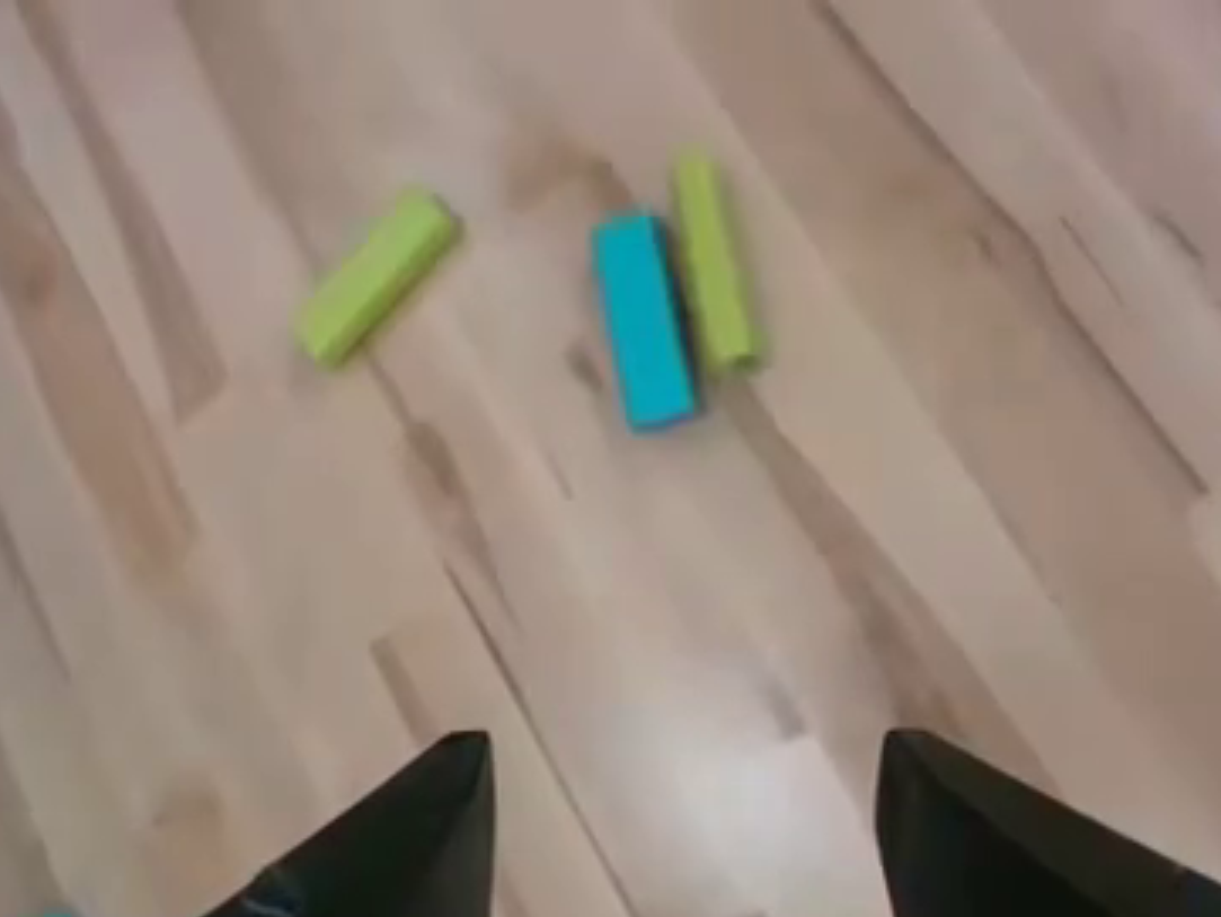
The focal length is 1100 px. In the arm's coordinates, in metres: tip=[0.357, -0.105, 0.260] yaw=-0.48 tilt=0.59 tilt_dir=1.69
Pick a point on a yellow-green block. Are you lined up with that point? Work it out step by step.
Yellow-green block: pixel (377, 275)
Spot straight below the gripper: (934, 752)
Gap right in the picture ≈ -0.198 m
Gap up in the picture ≈ 0.181 m
Picture right, in the arm's axes = (cos(yaw), sin(yaw)) = (cos(-0.48), sin(-0.48)) = (0.887, -0.462)
Picture up, in the arm's axes = (-sin(yaw), cos(yaw)) = (0.462, 0.887)
Move = gap right · picture right + gap up · picture up = -0.198 · (0.887, -0.462) + 0.181 · (0.462, 0.887) = (-0.092, 0.252) m
New position = tip + move = (0.357, -0.105) + (-0.092, 0.252) = (0.265, 0.147) m
Distance to move = √((-0.092)² + 0.252²) = 0.268 m
Lined up (within 0.02 m)? 0.268 ≥ 0.02, so no
